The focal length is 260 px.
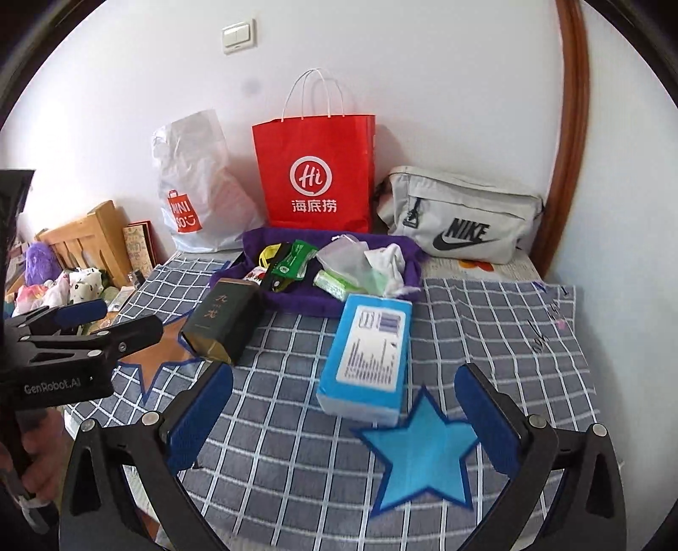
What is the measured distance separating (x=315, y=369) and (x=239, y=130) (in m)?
0.583

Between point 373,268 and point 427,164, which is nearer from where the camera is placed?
point 373,268

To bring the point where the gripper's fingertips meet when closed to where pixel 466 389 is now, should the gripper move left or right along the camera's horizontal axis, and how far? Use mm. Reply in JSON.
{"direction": "right", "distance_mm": 51}

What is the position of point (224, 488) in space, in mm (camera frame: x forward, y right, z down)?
(207, -136, 226)

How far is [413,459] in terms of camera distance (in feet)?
0.776

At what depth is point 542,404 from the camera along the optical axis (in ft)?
0.852

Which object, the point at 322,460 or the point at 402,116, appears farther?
the point at 402,116

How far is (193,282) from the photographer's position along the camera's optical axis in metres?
0.488

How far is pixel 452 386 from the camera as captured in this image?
305mm

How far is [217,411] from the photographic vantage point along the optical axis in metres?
0.089

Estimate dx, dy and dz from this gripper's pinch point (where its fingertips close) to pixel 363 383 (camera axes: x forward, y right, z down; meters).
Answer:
(0.132, 0.019, 0.063)

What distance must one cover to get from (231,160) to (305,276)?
0.400m

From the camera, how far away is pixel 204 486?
0.671ft

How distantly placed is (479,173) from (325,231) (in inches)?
15.72

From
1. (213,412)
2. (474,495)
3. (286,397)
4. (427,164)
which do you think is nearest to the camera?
(213,412)

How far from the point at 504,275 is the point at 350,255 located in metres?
0.334

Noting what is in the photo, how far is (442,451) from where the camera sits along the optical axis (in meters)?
0.238

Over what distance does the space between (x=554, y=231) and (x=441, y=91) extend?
461 millimetres

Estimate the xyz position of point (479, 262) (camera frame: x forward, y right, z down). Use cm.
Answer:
(51.4, 29.5, -5.7)

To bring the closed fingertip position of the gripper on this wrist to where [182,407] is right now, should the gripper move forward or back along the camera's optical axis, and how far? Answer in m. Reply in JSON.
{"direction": "back", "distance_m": 0.060}

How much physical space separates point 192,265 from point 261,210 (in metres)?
0.208

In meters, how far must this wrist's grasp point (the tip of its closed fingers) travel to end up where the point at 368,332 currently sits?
0.184

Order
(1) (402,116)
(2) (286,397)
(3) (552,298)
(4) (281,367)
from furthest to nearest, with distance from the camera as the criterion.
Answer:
(1) (402,116), (3) (552,298), (4) (281,367), (2) (286,397)

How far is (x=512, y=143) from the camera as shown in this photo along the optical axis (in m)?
0.460

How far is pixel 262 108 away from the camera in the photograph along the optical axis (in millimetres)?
490

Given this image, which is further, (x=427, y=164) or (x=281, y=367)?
(x=427, y=164)

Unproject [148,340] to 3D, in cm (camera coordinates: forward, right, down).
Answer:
(12.0, -11.6, 3.0)
